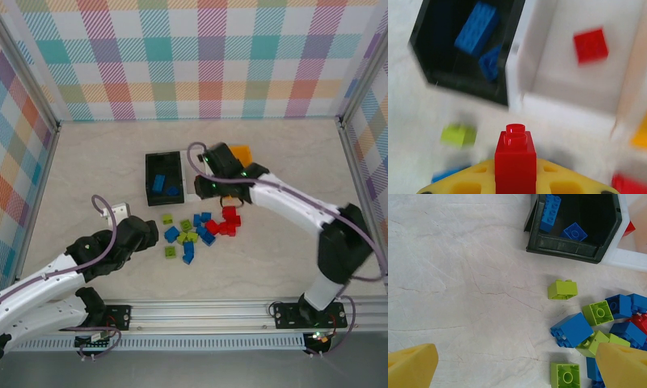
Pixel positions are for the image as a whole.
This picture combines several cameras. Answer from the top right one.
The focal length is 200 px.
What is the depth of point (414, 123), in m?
0.298
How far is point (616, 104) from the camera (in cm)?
21.8
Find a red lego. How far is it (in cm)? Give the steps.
Position in the image: (515, 158)
Opposite edges: (495, 169), (536, 169)
Size in pixels = 536 - 495 = 41 px
Real size ≈ 1.5 cm
Distance = focal length * real size / size in pixels = 200 * 1.5 / 41 = 7.3 cm
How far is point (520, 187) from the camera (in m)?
0.070
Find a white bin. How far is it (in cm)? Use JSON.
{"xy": [555, 94], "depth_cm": 23.9}
